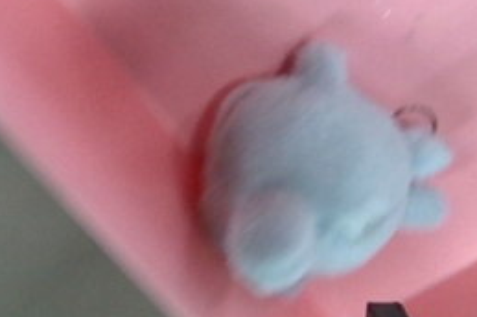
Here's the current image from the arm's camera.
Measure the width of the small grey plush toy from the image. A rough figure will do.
~0.09 metres
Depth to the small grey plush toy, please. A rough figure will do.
~0.27 metres
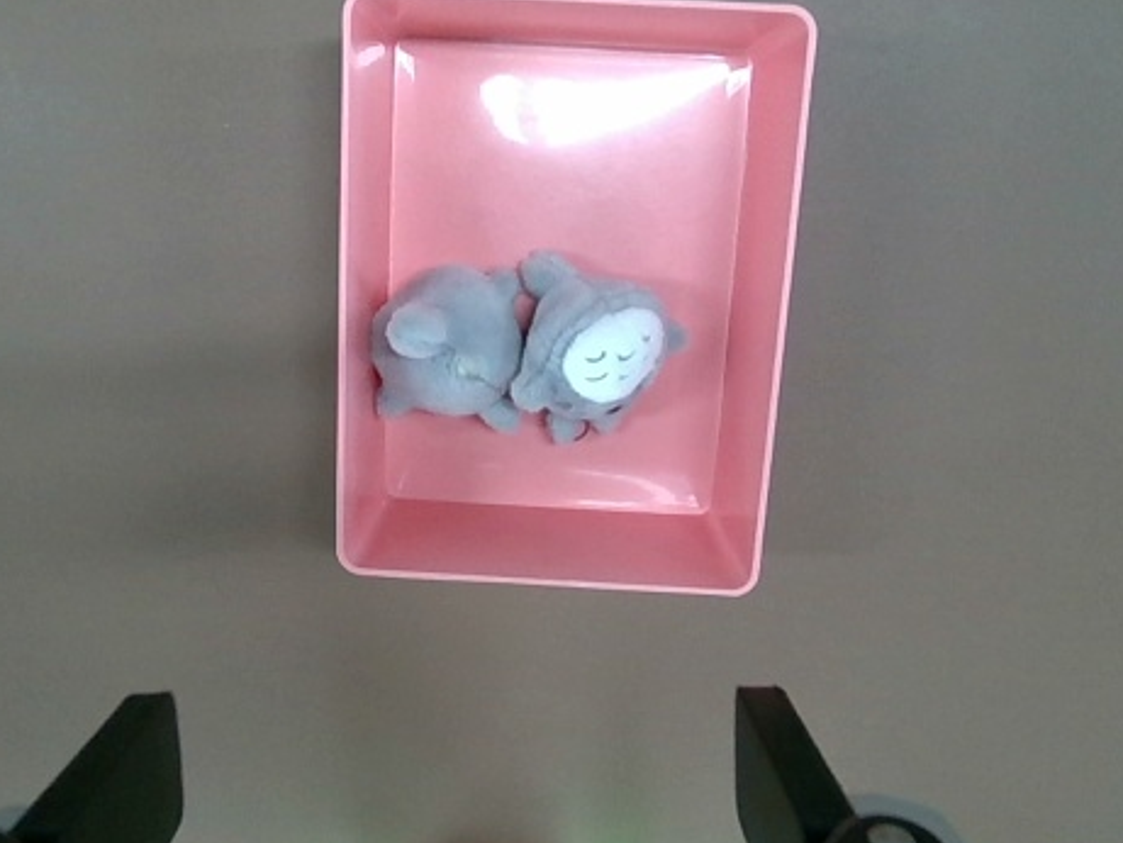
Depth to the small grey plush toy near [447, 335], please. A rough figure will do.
~0.54 metres
